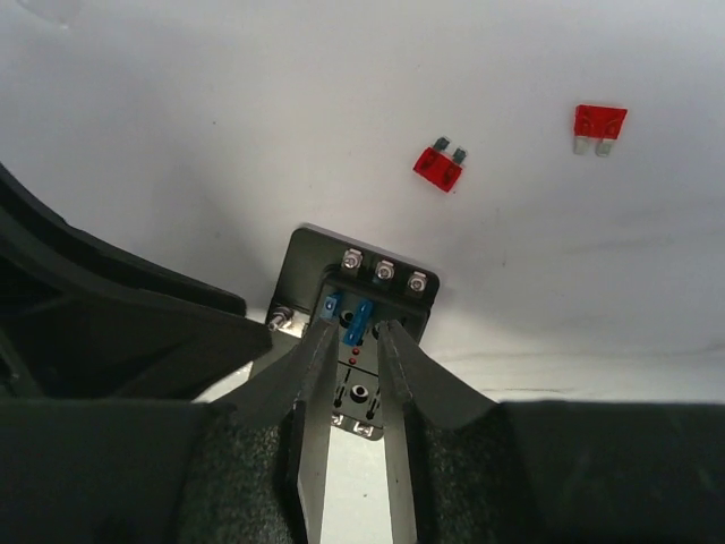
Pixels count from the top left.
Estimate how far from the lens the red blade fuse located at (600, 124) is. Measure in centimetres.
18.2 centimetres
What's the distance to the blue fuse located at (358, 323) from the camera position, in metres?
0.190 metres
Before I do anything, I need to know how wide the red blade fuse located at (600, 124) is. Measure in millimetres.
17 millimetres
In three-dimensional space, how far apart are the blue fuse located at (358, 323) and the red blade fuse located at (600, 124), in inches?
5.1 inches
